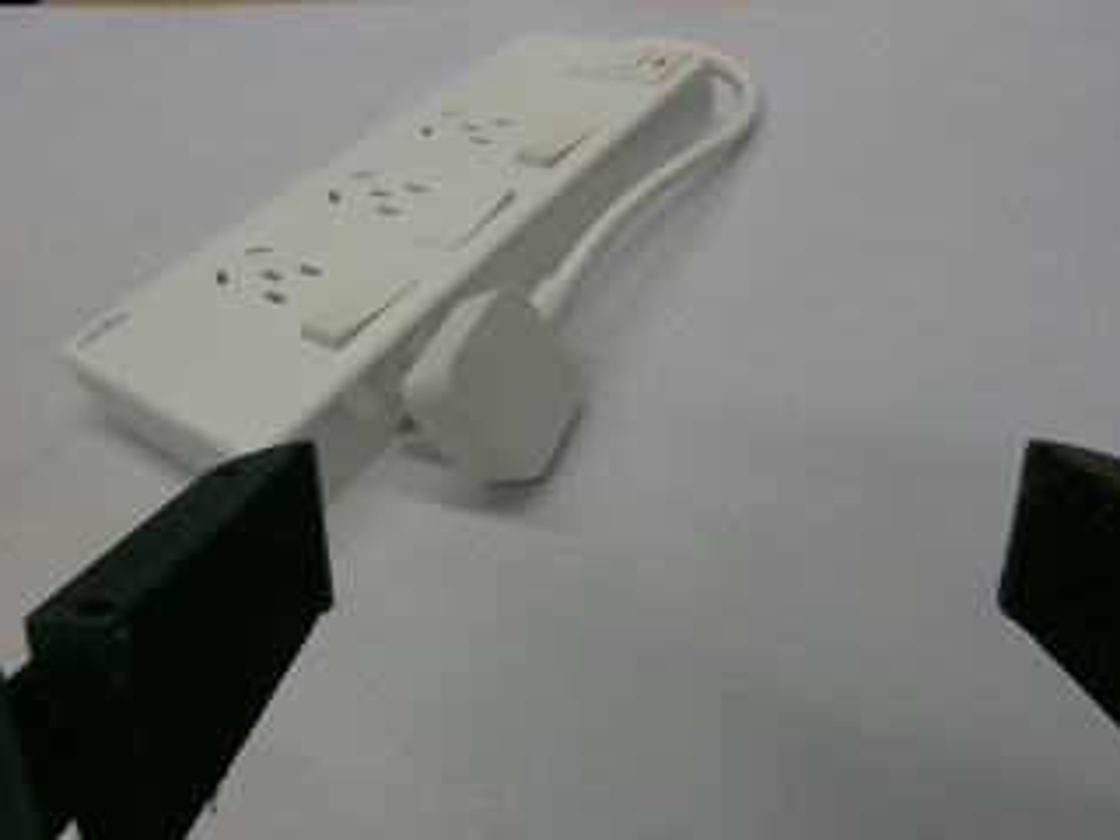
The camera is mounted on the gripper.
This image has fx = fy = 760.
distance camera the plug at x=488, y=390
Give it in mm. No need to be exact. The camera is 162 millimeters from the plug at x=488, y=390.
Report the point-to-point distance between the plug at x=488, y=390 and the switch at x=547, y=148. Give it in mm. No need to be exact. That's roughly 103 millimeters.
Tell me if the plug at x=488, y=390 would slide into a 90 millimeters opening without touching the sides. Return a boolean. True
